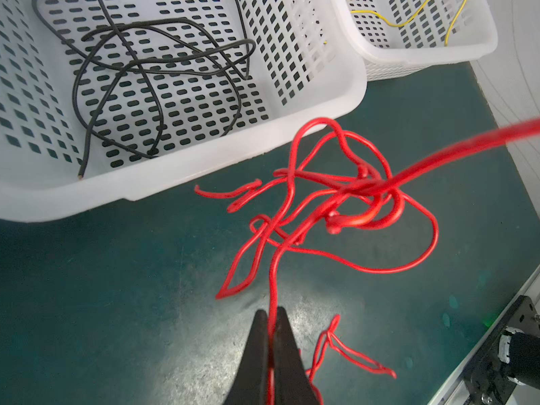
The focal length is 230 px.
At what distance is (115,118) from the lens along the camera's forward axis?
0.687ft

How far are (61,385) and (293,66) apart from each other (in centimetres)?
33.0

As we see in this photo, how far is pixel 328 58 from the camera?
0.665 feet

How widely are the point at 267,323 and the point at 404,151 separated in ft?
1.155

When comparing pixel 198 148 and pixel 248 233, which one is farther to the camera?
pixel 248 233

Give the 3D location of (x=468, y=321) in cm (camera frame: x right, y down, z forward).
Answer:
(29.2, 16.3, 34.4)

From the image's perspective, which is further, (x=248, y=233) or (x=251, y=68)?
(x=251, y=68)

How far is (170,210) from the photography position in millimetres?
219

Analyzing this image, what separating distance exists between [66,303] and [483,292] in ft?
1.751

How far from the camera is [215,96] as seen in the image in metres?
0.247

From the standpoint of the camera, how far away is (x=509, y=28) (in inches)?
16.86

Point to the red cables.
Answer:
(332, 207)

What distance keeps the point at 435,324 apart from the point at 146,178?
15.48 inches

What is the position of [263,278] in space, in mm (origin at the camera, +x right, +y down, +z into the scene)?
(-7, 75, 243)

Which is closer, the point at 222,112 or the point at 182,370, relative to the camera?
the point at 182,370

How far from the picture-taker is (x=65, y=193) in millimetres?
108

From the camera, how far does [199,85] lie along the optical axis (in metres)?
0.239

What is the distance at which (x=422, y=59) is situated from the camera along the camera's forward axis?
0.721 ft
